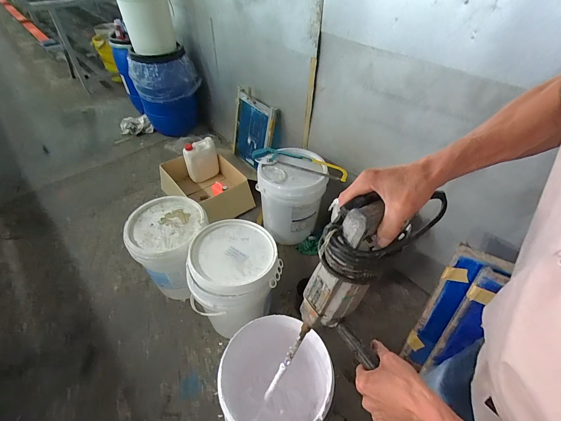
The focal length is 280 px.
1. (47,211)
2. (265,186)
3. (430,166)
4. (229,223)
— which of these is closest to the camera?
(430,166)

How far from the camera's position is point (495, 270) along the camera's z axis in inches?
34.44

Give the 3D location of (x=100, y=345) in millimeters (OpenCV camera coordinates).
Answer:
(-698, 525, 1090)

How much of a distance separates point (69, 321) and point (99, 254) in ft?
1.085

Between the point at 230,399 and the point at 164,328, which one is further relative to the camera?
the point at 164,328

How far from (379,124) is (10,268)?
5.786ft

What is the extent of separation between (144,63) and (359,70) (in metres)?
1.523

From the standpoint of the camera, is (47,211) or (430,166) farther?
(47,211)

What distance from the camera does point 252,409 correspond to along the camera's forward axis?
2.670ft

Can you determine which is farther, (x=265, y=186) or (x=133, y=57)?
(x=133, y=57)

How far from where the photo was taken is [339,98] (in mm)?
1153

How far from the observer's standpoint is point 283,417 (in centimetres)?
82.4

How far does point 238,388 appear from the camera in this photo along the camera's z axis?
2.762 feet

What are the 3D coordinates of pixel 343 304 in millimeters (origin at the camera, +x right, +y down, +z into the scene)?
(97, 144, 430)

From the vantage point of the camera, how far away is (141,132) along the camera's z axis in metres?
2.196

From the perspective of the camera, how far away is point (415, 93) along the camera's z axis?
942mm

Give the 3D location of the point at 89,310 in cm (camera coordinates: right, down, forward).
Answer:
(-85.0, 44.5, 124.7)

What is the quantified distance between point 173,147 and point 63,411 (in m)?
1.534

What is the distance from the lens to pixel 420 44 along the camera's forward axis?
0.882 meters

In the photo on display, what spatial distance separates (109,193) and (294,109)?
118.1 centimetres

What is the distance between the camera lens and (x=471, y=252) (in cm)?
90.8

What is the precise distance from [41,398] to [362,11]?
1.712m

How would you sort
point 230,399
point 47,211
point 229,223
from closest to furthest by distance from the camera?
point 230,399 < point 229,223 < point 47,211
